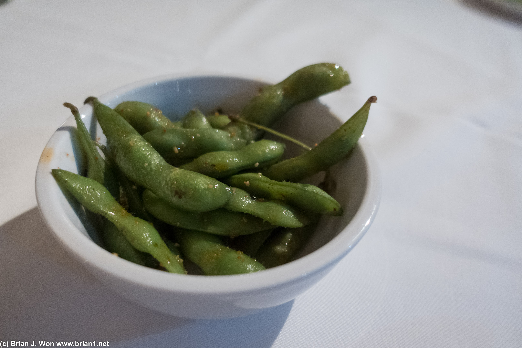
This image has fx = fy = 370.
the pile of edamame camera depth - 133 mm
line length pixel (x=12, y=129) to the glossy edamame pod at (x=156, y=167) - 119 mm
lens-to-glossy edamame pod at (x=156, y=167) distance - 136 mm
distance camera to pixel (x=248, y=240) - 144 mm
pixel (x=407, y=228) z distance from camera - 183 mm
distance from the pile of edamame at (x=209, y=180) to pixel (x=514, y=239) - 154 mm
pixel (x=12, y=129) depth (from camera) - 203 mm
